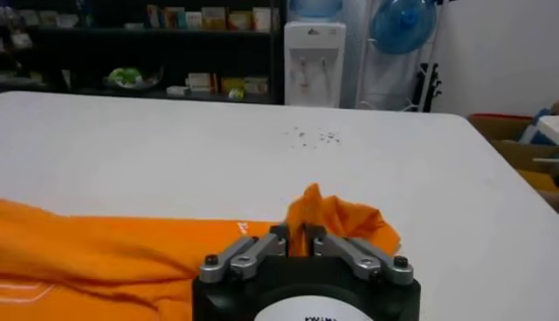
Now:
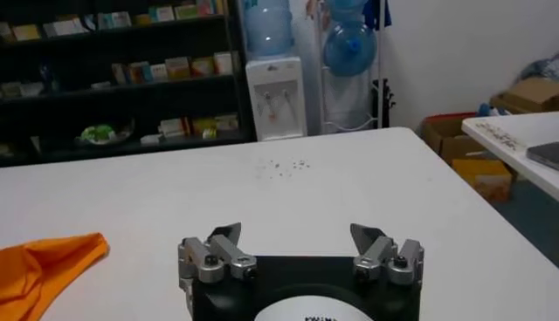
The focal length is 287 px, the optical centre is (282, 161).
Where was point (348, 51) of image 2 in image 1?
[400, 24]
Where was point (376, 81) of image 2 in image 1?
[424, 64]
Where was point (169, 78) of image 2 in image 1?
[203, 27]
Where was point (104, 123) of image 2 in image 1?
[133, 67]
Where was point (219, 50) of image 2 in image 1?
[259, 5]
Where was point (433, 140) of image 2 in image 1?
hidden
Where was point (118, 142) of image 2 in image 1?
[144, 88]
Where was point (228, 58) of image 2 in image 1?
[267, 14]
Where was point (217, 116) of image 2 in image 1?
[246, 77]
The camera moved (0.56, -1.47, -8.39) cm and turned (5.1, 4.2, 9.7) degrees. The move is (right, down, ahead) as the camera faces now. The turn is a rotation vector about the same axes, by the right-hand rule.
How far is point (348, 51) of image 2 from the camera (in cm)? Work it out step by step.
Match in image 1: (400, 24)
Lens distortion: small
Without the rotation = (400, 24) rotated by (-5.1, -4.2, -9.7) degrees = (351, 42)
Shift in y = 42 − 51 = -9 px, too small to triangulate
Depth by eye ≈ 140.3 cm
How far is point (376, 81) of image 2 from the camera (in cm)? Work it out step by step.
Match in image 1: (424, 64)
Lens distortion: small
Without the rotation = (424, 64) rotated by (-5.1, -4.2, -9.7) degrees = (380, 75)
Shift in y = 75 − 81 = -6 px, too small to triangulate
Depth by eye ≈ 181.9 cm
